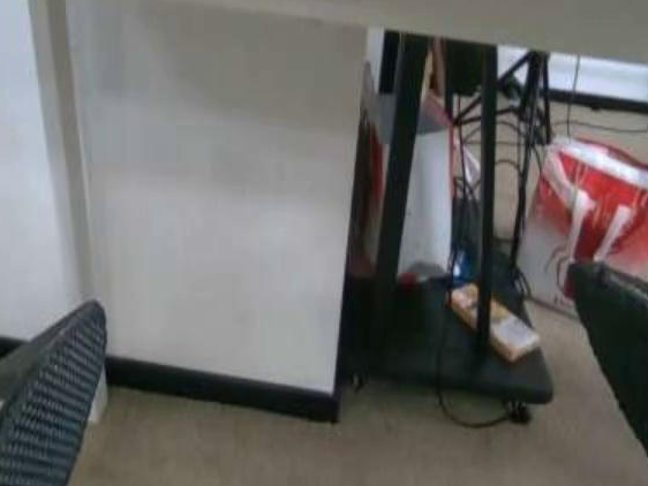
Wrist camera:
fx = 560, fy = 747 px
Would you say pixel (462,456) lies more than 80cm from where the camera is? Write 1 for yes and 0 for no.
1
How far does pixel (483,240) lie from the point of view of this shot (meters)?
1.055m
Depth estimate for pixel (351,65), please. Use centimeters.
83.5cm
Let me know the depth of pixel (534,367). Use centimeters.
113.0cm
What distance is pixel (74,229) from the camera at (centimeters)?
84.2cm
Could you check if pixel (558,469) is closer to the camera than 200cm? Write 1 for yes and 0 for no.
1
